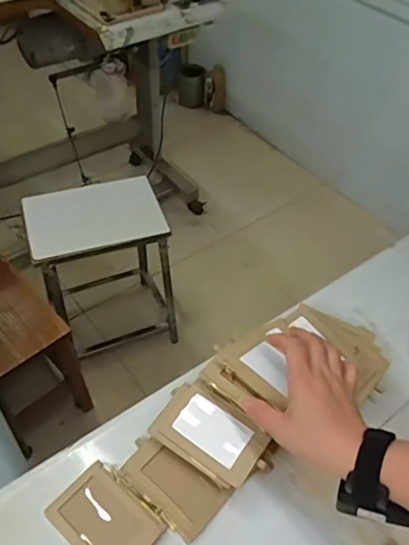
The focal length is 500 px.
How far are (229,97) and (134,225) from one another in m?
1.093

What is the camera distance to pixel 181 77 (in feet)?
6.846

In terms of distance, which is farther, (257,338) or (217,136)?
(217,136)

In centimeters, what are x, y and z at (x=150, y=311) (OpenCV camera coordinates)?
(-16.6, 12.1, 157.2)

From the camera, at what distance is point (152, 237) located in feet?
3.903

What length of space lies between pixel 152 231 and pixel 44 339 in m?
0.337

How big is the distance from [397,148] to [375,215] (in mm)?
330

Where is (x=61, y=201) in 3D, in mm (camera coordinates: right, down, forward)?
(-338, -168, 1203)

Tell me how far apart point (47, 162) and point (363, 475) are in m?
1.469

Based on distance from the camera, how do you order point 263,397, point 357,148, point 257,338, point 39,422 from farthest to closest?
1. point 357,148
2. point 39,422
3. point 257,338
4. point 263,397

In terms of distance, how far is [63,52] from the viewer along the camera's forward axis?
1.446 metres

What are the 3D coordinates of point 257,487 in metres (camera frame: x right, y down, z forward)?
(0.058, 0.236, 0.557)

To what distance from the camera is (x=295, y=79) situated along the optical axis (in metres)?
1.820

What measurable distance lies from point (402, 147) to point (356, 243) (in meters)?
0.501

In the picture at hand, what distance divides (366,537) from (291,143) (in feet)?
5.642

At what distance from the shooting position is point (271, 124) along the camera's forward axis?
202.5 centimetres

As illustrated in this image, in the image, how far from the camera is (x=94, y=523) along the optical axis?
20.80 inches

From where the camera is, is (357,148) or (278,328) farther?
(357,148)

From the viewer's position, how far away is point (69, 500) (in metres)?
0.541

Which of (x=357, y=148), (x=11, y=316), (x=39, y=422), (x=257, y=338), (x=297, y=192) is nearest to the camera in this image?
(x=257, y=338)

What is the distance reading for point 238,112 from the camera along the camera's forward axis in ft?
6.831

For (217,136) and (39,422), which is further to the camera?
(217,136)

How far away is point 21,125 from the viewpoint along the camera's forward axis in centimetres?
240.0
